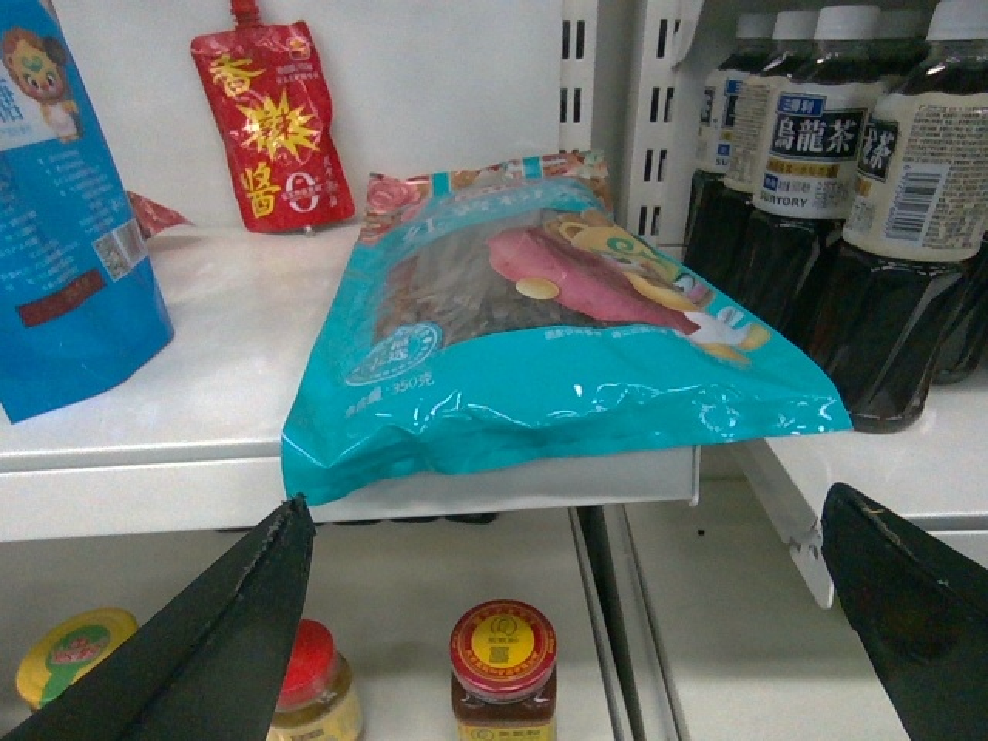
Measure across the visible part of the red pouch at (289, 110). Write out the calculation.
Actual size ≈ 9.1 cm
Opposite edges: (220, 132), (330, 98)
Size in the image = √((330 − 220)² + (132 − 98)²) = 115 px
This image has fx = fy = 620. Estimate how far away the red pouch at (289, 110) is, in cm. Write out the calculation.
Distance from the camera = focal length × actual size / size in the image = 620 × 9.1 / 115 = 49.1 cm
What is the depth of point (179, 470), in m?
0.249
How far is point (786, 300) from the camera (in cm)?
39.4
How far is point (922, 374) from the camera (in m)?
0.330
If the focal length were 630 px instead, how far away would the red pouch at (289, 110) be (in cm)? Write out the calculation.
Distance from the camera = focal length × actual size / size in the image = 630 × 9.1 / 115 = 49.9 cm
